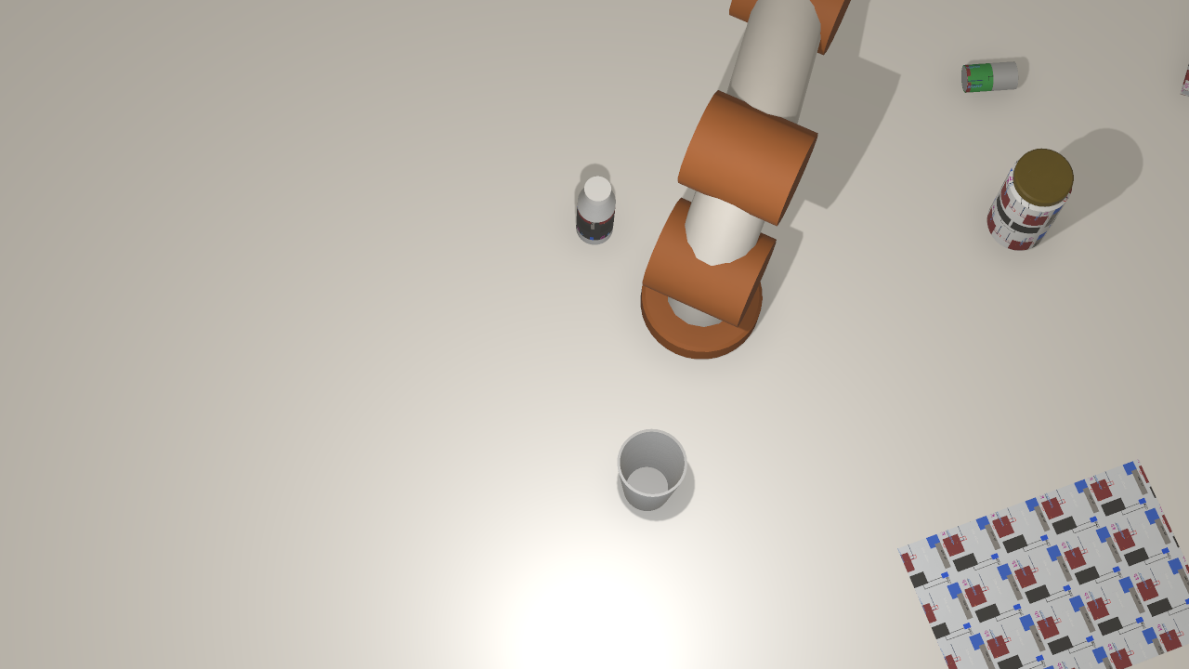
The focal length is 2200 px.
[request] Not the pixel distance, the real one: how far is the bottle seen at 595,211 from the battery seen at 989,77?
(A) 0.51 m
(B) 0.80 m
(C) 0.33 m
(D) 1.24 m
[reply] A
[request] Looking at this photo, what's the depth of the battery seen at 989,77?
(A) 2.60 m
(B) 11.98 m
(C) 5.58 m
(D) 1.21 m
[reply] A
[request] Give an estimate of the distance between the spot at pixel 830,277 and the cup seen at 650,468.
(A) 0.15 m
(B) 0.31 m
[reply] B
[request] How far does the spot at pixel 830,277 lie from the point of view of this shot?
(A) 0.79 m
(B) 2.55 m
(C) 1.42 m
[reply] B
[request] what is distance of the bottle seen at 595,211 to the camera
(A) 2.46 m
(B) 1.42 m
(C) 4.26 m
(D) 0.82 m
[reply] A
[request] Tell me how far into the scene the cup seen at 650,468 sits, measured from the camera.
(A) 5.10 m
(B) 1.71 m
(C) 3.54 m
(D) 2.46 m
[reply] D
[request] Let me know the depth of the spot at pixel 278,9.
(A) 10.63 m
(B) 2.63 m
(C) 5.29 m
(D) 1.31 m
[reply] B
